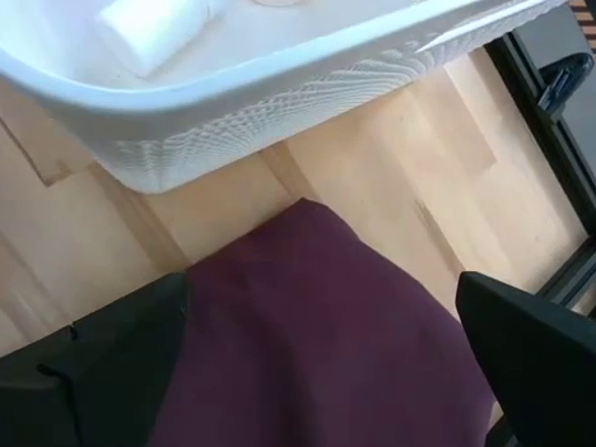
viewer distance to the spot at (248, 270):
242 millimetres.
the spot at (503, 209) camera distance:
361 millimetres.
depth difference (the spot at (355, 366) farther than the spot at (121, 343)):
144 millimetres.
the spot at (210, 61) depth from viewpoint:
280 millimetres.
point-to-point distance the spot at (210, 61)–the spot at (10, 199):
149 millimetres.
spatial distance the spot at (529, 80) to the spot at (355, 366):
308 millimetres.
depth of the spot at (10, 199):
232 millimetres.
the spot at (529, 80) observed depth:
366 millimetres.
